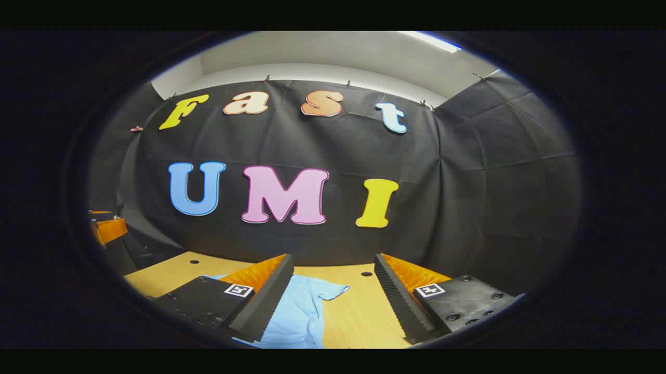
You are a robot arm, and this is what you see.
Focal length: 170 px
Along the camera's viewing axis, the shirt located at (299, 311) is 14.2 in out.
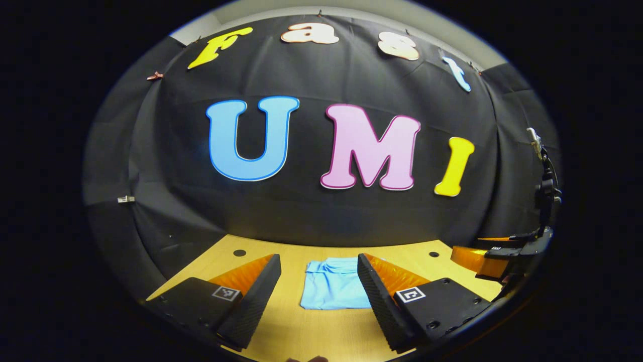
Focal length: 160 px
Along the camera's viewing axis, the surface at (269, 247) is 23.8 in out.
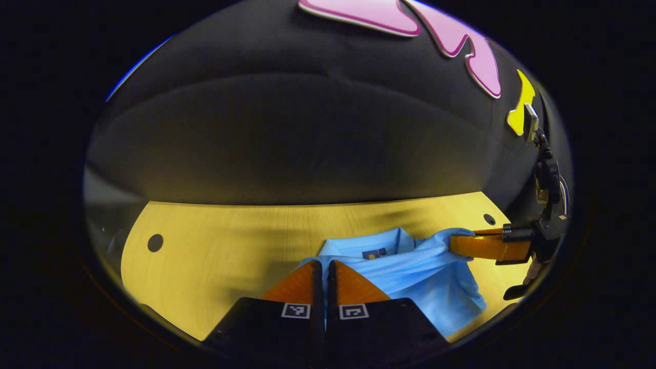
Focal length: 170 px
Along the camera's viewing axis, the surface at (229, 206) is 11.7 in out.
